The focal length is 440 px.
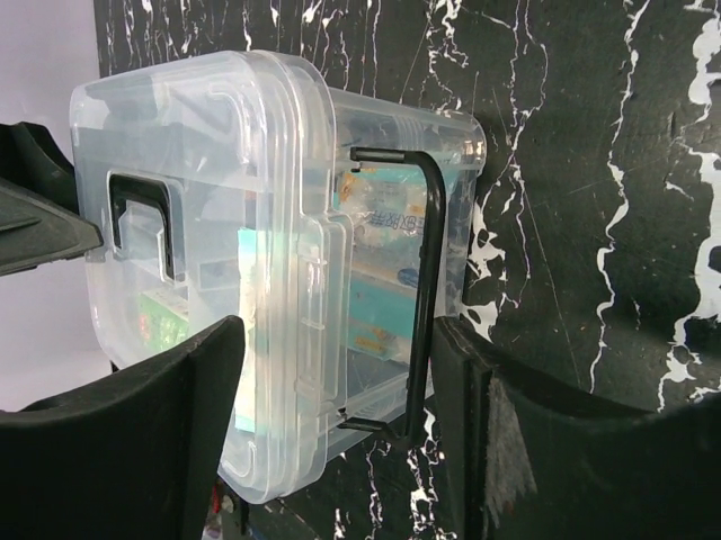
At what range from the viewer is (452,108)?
23.2 centimetres

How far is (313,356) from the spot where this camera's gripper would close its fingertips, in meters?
0.014

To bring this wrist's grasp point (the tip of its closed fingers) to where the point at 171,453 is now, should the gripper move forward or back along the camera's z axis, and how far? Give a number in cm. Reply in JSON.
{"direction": "back", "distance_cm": 6.2}

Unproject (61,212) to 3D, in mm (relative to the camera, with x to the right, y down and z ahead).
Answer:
(-168, -35, 246)

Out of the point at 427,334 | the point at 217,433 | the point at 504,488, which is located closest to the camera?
the point at 504,488

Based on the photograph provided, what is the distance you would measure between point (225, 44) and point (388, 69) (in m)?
0.190

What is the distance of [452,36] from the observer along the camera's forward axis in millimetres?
226

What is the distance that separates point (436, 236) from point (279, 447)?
0.093 m

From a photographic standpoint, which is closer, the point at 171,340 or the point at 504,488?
the point at 504,488

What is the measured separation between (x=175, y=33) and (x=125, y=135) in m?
0.295

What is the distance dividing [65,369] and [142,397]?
754 mm

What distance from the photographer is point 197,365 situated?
0.101 m

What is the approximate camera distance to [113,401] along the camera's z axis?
74 mm

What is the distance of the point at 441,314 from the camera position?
23.5 cm

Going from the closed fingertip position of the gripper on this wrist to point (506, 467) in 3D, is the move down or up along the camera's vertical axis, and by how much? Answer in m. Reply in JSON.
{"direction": "down", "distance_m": 0.018}

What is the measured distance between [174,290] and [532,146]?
176 millimetres

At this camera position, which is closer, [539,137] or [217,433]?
[217,433]

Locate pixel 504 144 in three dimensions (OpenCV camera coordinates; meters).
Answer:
(0.070, -0.063, 0.216)

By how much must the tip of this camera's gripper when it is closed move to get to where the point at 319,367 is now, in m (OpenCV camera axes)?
(-0.006, 0.015, 0.004)

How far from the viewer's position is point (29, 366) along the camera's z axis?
25.61 inches

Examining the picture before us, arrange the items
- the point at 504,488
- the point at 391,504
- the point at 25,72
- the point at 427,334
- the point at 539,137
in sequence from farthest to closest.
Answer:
the point at 25,72 → the point at 391,504 → the point at 539,137 → the point at 427,334 → the point at 504,488

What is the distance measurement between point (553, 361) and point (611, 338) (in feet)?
0.097

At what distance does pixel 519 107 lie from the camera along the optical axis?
0.208m

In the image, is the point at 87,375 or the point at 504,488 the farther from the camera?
the point at 87,375

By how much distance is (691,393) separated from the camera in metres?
0.176

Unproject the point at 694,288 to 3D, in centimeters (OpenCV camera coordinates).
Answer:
(12.9, 0.6, 17.0)

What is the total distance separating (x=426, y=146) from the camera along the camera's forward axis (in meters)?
0.187
